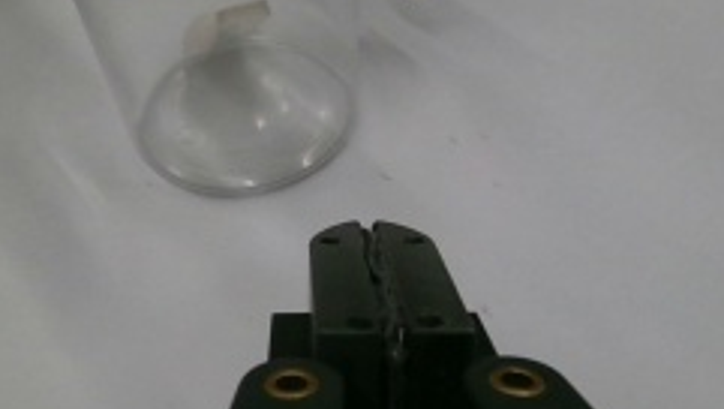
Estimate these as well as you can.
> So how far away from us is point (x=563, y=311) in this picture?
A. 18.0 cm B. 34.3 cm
A
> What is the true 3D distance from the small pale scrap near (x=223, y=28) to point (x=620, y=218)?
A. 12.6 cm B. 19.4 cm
A
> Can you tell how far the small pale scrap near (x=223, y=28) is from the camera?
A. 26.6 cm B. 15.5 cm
B
